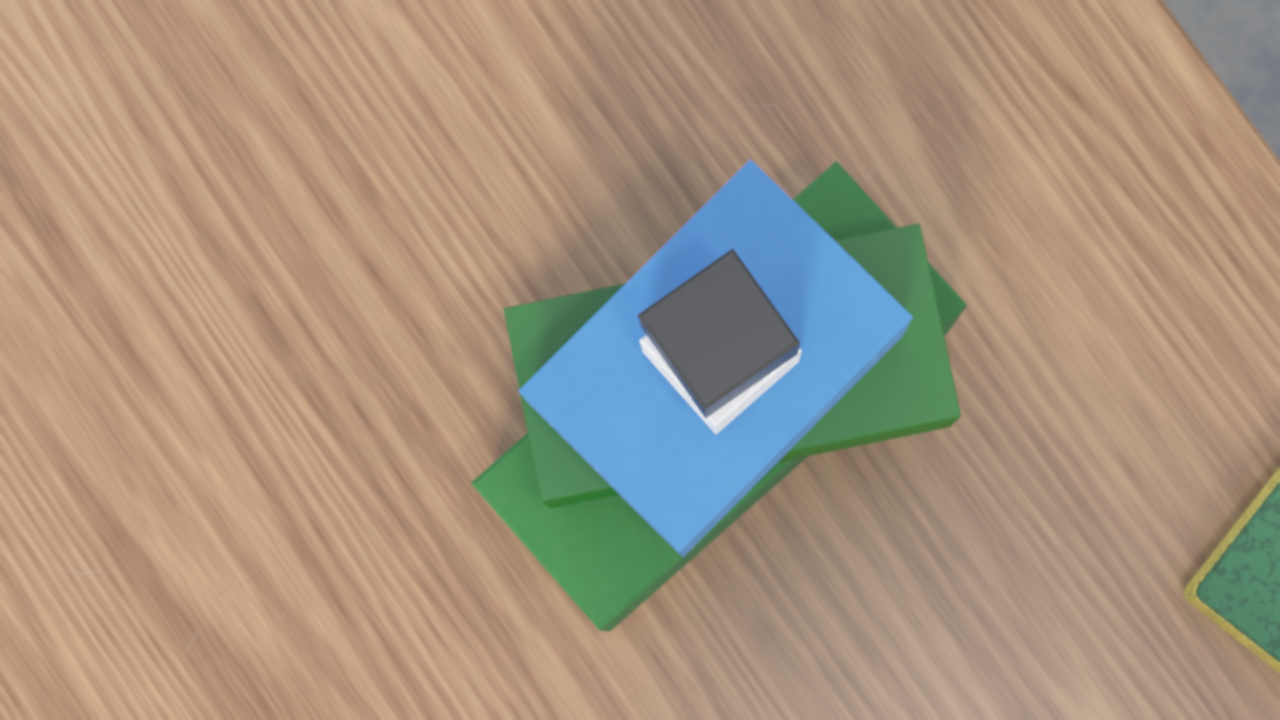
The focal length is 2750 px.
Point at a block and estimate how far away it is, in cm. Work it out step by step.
Location: (656, 418)
Opposite edges: (600, 474), (833, 241)
Span in pixels = sqrt((833 - 600)^2 + (474 - 241)^2) = 330 px
Real span: about 9.0 cm
Depth = focal length * real span / span in pixels = 2750 * 9.0 / 330 = 75.0 cm
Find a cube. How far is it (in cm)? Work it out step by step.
Location: (719, 333)
Opposite edges: (684, 283), (754, 383)
Span in pixels = sqrt((754 - 684)^2 + (383 - 283)^2) = 122 px
Real span: about 3.1 cm
Depth = focal length * real span / span in pixels = 2750 * 3.1 / 122 = 69.9 cm
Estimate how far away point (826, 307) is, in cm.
74.5
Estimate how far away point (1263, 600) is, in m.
0.867
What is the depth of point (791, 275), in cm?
74.6
